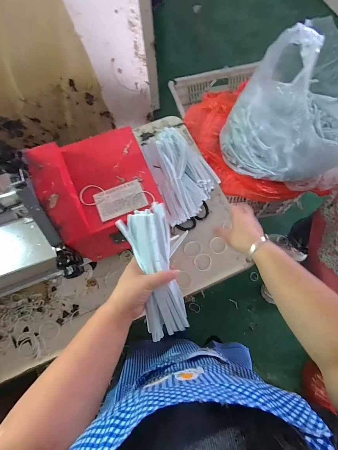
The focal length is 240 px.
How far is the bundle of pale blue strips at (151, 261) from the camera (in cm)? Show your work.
Edge pixels: (141, 211), (179, 332)
Physical size ~ 22.2 cm
Apparent size = sqrt((179 - 141)**2 + (332 - 211)**2) = 127 px
Depth = focal length * physical size / apparent size = 240 * 22.2 / 127 = 42.0 cm
